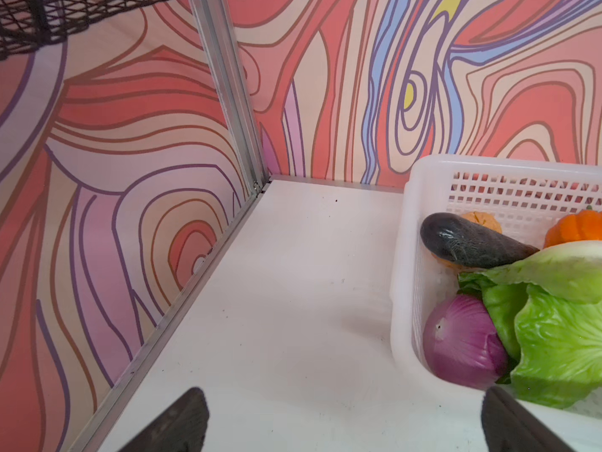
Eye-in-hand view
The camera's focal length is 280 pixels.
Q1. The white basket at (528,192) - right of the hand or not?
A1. yes

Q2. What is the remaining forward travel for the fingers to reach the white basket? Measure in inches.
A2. Looks like 10 in.

